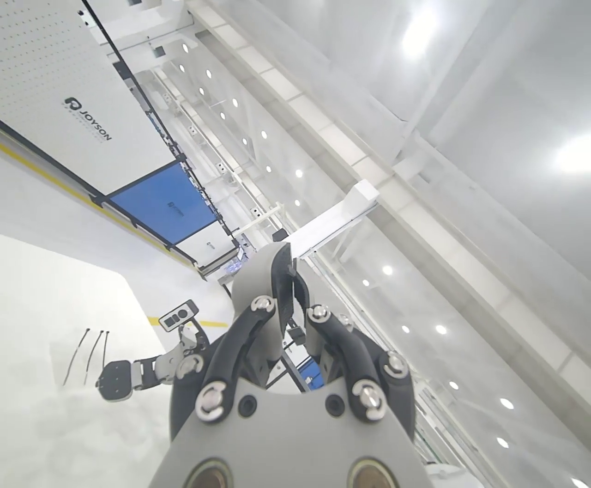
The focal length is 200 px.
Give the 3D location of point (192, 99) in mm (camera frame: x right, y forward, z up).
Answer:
(-2084, 4396, 3189)

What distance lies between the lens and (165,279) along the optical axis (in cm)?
191.6

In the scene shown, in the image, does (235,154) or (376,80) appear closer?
(376,80)

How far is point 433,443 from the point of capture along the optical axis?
12.820 ft

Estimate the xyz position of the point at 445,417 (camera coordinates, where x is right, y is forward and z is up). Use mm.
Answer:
(2937, 3853, -3189)

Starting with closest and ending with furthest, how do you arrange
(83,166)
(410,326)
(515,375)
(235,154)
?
1. (83,166)
2. (515,375)
3. (410,326)
4. (235,154)

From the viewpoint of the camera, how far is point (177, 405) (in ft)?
0.20

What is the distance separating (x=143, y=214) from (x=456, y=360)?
16.238 feet

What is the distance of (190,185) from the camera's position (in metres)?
2.02

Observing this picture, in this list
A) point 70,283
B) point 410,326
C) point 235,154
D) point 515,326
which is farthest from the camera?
point 235,154

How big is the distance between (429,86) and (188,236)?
3100mm

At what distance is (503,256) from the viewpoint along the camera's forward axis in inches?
93.10

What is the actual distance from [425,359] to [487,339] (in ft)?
4.16

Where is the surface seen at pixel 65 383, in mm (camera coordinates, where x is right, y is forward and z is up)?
(-383, 350, -230)

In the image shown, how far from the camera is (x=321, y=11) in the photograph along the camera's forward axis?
261.7 centimetres

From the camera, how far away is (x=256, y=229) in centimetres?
450.1

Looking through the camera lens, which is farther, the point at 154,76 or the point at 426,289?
the point at 154,76

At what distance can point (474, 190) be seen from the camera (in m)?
2.29

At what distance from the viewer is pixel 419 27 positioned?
6.372ft

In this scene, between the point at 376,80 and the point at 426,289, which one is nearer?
the point at 376,80

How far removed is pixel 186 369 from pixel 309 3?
13.648 ft

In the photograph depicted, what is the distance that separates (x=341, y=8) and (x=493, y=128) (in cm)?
219.8

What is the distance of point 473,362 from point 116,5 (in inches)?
273.72
